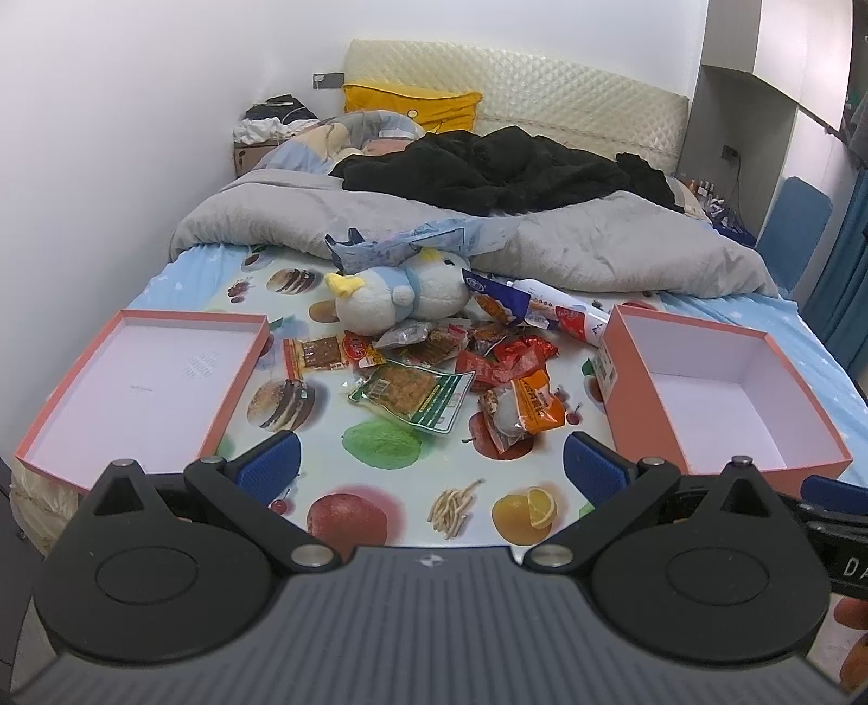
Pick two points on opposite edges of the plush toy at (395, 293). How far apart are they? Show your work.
Real span: about 19.9 cm
Edge pixels: (336, 309), (462, 275)
Span in the image = sqrt((462 - 336)^2 + (309 - 275)^2) = 131 px
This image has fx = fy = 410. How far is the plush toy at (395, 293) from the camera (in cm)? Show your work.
Depth = focal length * real span / span in the image = 410 * 19.9 / 131 = 62.3 cm
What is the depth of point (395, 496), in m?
0.408
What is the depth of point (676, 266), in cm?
76.7
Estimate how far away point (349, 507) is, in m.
0.390
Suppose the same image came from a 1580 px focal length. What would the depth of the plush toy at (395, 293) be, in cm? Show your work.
Depth = focal length * real span / span in the image = 1580 * 19.9 / 131 = 240.0 cm
